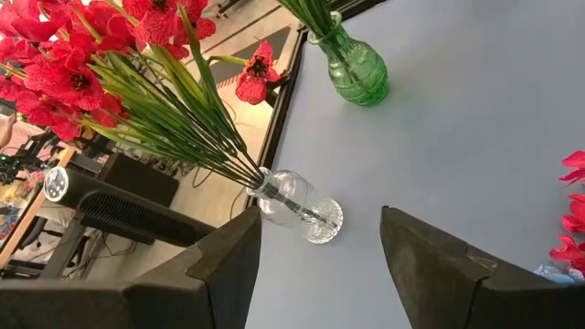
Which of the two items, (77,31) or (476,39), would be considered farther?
(476,39)

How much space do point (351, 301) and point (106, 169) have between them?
264.0 cm

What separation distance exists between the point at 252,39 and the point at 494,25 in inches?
128.79

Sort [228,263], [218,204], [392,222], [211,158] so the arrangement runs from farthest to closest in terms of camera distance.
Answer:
[218,204]
[211,158]
[392,222]
[228,263]

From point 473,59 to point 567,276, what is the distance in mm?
260

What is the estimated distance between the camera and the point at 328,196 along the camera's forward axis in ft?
1.216

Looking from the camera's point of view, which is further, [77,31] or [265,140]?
[265,140]

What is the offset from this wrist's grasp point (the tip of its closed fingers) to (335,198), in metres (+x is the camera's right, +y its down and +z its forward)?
(0.045, 0.023, 0.289)

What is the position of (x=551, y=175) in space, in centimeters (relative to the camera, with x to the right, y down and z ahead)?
(22.6, 0.7, 25.8)

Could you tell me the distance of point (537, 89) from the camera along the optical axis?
299mm

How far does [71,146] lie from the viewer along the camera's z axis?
8.408 ft

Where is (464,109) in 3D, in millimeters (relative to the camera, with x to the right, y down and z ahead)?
(196, -67, 340)

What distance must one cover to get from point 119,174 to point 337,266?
2.549 meters

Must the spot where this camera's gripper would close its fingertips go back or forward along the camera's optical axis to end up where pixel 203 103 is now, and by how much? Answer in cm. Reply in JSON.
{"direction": "forward", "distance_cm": 10.4}

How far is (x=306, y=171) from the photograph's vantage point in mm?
460

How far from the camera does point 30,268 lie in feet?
7.813

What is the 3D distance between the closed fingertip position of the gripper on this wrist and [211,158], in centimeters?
17.8

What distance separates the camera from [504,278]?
58 millimetres

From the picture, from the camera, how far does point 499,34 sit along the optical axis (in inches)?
14.02

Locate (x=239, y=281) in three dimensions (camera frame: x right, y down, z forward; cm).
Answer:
(-1.5, 3.0, 7.8)

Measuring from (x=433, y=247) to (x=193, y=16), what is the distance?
0.168m

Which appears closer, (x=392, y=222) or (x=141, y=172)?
(x=392, y=222)

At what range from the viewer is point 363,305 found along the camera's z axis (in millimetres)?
309

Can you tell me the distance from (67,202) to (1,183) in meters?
2.202

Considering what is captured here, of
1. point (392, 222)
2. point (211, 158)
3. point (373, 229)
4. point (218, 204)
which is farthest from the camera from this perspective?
point (218, 204)

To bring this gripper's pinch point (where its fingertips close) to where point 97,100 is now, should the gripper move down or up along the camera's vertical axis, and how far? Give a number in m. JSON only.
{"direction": "up", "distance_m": 0.055}

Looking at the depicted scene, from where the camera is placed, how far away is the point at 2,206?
2.387 m
